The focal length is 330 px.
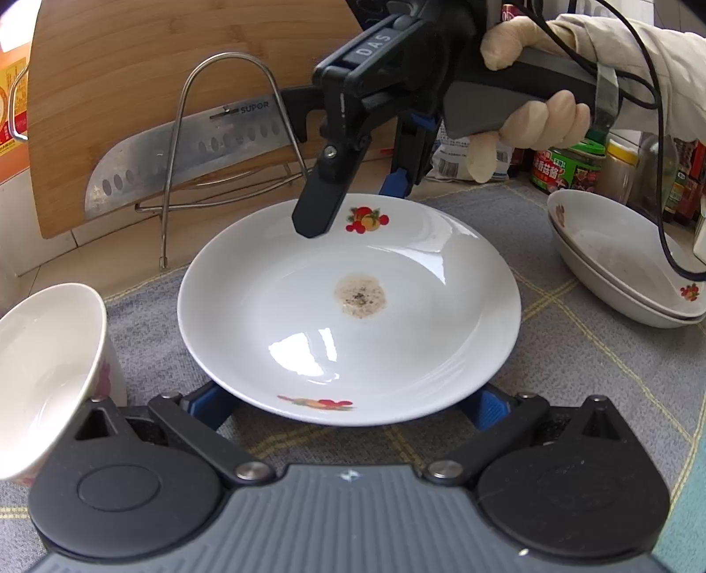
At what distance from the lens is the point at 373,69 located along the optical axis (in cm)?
9.7

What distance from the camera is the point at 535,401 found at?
0.283 feet

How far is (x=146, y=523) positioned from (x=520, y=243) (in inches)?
11.58

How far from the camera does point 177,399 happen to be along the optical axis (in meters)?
0.095

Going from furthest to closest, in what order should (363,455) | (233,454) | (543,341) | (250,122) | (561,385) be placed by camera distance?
1. (250,122)
2. (543,341)
3. (561,385)
4. (363,455)
5. (233,454)

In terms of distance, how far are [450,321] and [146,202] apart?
0.259 metres

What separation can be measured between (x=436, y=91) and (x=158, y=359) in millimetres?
202

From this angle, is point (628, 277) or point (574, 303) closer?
point (574, 303)

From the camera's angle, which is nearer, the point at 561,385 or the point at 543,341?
the point at 561,385

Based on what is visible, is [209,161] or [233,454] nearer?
[233,454]

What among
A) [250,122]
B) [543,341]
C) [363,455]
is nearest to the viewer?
[363,455]

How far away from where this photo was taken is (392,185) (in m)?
0.230

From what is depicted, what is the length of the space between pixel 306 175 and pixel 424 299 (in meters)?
0.150

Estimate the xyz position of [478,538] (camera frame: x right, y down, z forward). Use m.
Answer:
(0.021, 0.039, 0.039)

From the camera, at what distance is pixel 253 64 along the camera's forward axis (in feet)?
0.678

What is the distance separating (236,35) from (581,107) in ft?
0.836

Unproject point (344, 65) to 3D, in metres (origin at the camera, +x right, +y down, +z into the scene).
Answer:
(-0.002, -0.083, 0.097)

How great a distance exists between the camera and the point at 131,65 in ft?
0.535

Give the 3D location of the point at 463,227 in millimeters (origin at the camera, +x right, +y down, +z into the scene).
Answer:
(72, -44, 196)

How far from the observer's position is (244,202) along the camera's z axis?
0.304 metres

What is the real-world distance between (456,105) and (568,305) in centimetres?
15.2

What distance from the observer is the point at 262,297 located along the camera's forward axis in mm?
181

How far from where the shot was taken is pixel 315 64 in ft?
0.762
